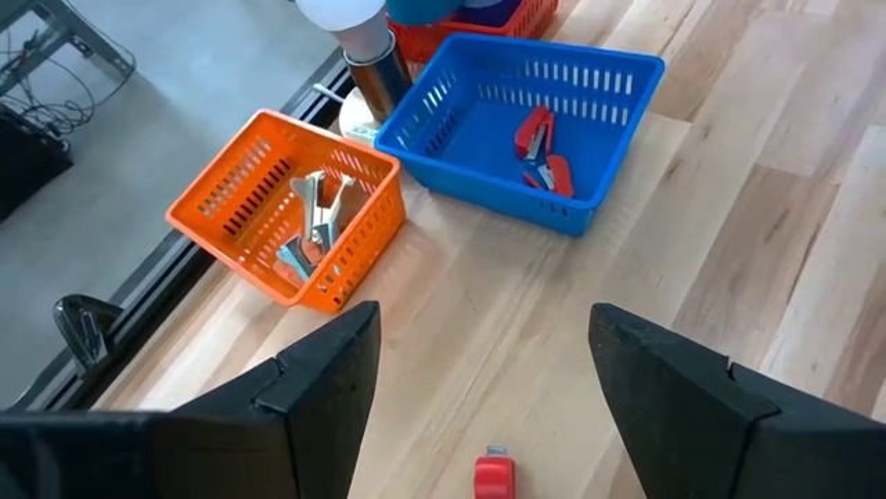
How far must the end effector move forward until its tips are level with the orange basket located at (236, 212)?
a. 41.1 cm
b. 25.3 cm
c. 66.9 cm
b
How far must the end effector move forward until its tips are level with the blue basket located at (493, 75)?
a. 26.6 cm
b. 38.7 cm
a
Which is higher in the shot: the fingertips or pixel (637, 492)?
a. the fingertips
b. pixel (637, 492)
a
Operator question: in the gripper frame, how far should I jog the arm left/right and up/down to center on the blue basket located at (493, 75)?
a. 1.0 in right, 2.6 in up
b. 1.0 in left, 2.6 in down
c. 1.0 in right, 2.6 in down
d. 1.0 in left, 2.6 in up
a
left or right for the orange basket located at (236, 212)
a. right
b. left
b
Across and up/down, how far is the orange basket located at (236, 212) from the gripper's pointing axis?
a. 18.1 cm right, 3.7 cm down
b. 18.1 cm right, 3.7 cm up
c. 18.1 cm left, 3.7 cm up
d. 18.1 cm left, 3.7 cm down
d
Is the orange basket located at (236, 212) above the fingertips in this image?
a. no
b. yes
b
